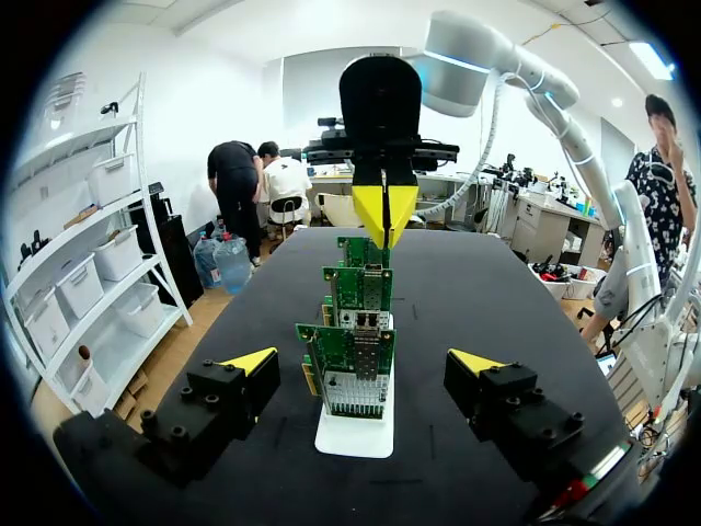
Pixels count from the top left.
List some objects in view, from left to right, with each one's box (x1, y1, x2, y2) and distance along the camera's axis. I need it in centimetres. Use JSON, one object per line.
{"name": "clear plastic water jug", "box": [193, 231, 222, 288], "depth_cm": 168.7}
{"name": "clear plastic water jug", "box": [214, 232, 251, 294], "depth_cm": 158.0}
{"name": "office chair", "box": [267, 196, 302, 254], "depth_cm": 210.2}
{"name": "green circuit board", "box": [296, 324, 395, 419], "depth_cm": 16.0}
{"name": "white plastic stand", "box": [314, 361, 394, 458], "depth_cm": 19.4}
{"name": "green circuit board", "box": [323, 267, 393, 311], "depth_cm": 21.8}
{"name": "green circuit board", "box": [337, 237, 390, 268], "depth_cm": 28.1}

